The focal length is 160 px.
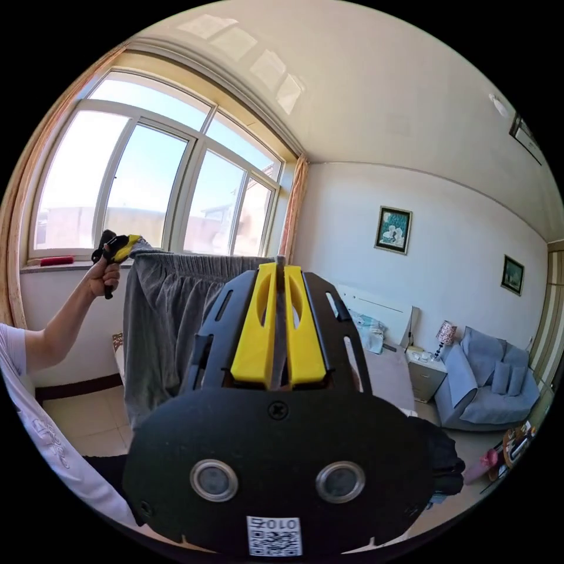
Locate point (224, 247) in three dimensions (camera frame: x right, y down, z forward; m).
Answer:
(-0.704, -0.500, 1.855)

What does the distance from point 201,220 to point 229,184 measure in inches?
22.40

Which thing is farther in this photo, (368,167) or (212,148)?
(368,167)

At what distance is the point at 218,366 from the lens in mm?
61

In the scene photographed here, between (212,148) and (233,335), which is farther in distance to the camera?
(212,148)

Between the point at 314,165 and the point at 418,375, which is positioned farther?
the point at 314,165

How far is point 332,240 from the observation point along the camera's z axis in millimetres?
2238

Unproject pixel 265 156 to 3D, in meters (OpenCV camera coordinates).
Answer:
(-0.271, -2.027, 2.037)

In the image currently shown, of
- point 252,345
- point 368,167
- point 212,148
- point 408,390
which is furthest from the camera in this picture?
point 368,167

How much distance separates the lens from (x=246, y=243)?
7.169ft

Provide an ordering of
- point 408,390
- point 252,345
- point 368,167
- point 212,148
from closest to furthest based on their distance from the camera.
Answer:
point 252,345 → point 408,390 → point 212,148 → point 368,167

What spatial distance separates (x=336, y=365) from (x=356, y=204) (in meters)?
2.521

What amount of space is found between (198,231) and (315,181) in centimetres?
196.9

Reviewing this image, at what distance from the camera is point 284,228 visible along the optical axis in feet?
7.597

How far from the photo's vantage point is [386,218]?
1.818 meters

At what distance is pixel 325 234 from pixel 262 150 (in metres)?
1.607

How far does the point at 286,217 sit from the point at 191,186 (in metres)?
1.388

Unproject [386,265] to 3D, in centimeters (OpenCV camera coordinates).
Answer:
(134.9, -30.5, 186.8)

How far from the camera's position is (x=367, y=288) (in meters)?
2.011

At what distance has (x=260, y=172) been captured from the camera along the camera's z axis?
1961 millimetres

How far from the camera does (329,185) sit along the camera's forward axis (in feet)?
7.212

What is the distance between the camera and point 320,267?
7.760ft
